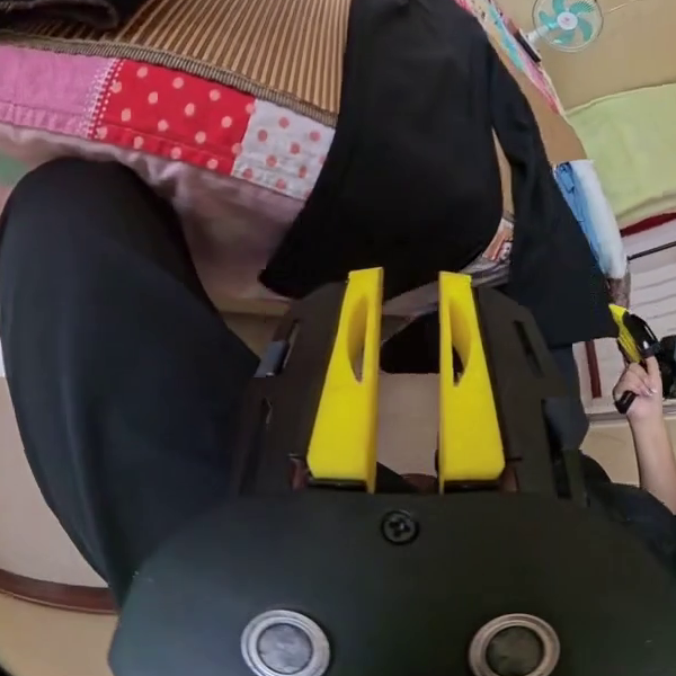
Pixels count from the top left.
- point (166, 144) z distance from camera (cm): 19
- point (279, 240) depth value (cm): 30
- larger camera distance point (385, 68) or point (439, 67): point (439, 67)
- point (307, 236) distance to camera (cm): 28
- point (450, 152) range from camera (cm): 29
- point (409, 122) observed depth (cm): 26
